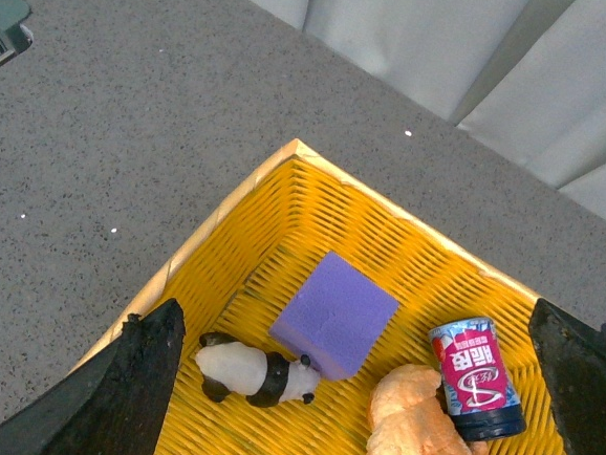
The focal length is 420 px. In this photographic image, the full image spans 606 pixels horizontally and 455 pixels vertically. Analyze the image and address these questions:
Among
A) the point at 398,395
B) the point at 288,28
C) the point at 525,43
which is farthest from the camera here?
the point at 288,28

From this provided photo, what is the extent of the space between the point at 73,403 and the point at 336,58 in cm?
44.1

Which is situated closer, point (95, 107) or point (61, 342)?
point (61, 342)

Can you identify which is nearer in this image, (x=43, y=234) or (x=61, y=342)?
(x=61, y=342)

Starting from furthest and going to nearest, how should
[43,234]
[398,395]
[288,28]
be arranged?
[288,28]
[43,234]
[398,395]

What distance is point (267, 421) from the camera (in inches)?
11.11

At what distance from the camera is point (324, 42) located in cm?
46.1

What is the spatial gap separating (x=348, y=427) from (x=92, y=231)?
9.38 inches

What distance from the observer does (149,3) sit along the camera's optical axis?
434 mm

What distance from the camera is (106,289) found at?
0.30 meters

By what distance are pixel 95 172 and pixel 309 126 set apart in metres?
0.19

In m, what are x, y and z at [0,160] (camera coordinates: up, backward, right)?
(0.052, -0.333, -0.237)

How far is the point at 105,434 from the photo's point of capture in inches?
2.70

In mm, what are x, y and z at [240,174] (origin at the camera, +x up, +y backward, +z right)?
(46, -365, -54)

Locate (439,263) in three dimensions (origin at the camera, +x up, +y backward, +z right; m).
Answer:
(-0.027, -0.310, 0.103)

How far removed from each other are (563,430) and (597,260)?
1.282 ft

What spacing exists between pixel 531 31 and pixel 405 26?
0.11m

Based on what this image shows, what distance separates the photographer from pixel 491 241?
1.261 feet

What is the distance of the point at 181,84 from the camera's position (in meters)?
0.40

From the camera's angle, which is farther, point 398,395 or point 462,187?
point 462,187

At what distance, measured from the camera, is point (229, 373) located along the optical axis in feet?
0.82

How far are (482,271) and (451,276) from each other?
0.076ft

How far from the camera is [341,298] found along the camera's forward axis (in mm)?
261
